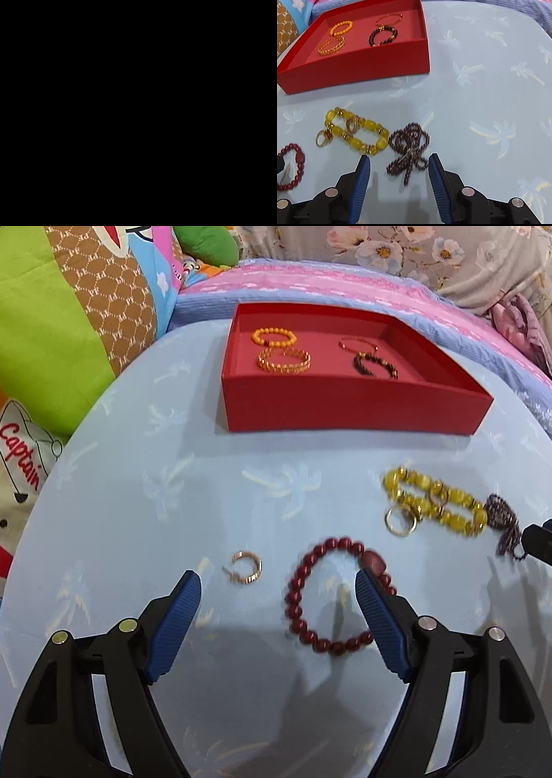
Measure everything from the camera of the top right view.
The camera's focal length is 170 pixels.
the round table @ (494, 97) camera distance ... 18.5cm.
